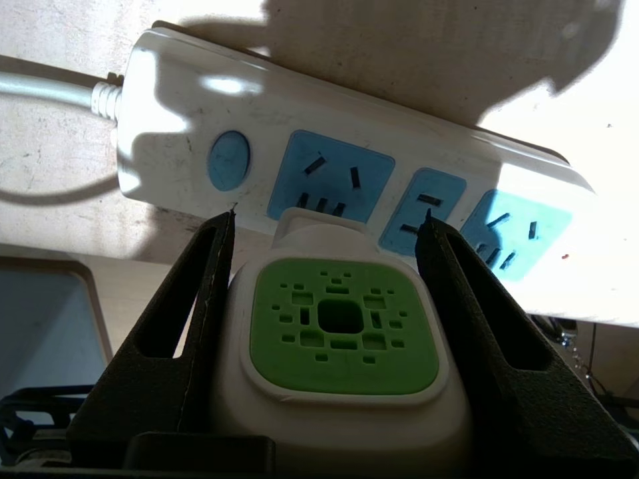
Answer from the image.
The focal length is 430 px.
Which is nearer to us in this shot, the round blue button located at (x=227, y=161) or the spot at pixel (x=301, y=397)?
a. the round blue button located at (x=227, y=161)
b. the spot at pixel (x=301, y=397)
b.
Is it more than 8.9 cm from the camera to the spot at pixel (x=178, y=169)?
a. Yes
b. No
a.
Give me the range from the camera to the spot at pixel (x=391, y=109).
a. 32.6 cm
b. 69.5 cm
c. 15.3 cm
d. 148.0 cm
c.
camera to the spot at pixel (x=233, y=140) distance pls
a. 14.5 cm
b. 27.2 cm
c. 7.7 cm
a.
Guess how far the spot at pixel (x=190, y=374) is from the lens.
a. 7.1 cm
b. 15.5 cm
a.
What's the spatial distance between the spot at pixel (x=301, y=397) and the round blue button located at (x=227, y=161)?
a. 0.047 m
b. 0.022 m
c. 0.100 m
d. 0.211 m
c.
